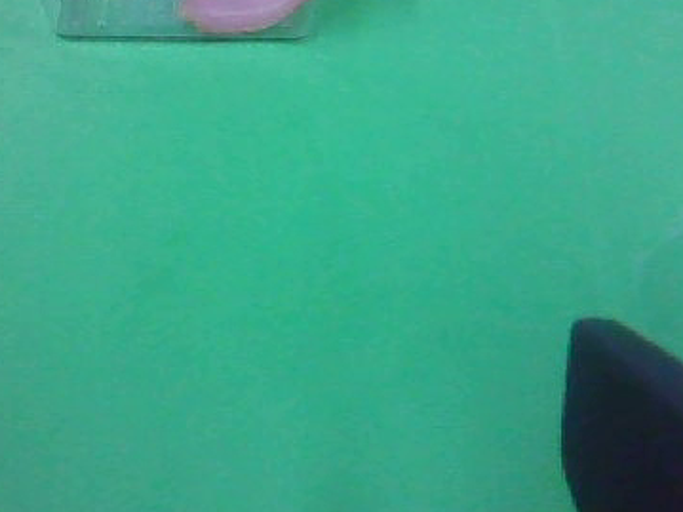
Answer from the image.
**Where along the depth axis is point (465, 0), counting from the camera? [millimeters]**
442mm

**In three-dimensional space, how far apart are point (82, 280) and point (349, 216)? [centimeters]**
10.6cm

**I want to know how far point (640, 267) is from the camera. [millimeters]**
378mm

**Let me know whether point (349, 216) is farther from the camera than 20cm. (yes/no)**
yes

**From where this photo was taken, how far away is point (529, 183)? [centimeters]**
39.3cm

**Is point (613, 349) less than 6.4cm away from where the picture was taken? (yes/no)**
no

